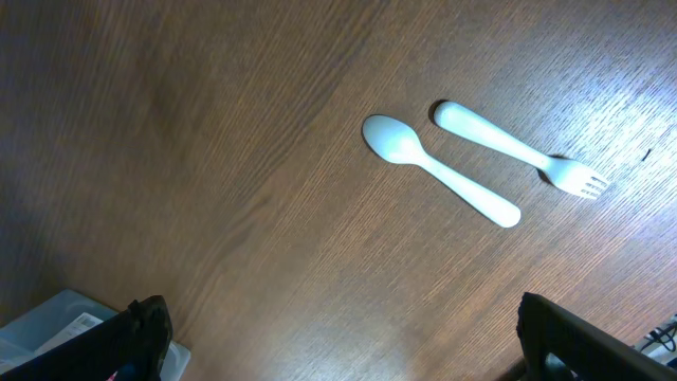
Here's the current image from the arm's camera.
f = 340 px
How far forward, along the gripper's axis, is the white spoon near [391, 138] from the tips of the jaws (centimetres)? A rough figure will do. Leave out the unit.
20
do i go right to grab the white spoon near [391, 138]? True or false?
true
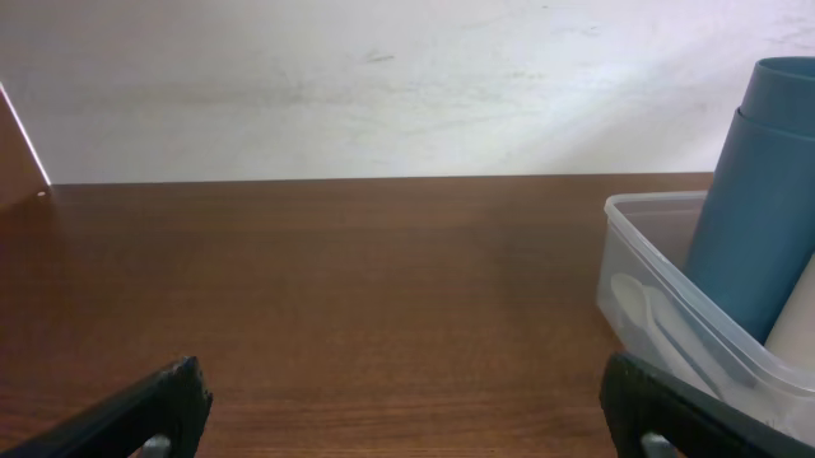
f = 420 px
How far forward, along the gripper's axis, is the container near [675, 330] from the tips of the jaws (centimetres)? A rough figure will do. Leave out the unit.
13
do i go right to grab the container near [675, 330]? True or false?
true
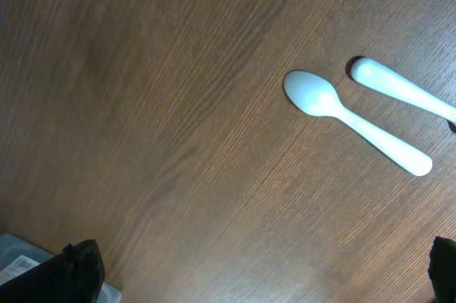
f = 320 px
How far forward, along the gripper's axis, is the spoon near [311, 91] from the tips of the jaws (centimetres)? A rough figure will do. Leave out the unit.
20
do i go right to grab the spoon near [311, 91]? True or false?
true
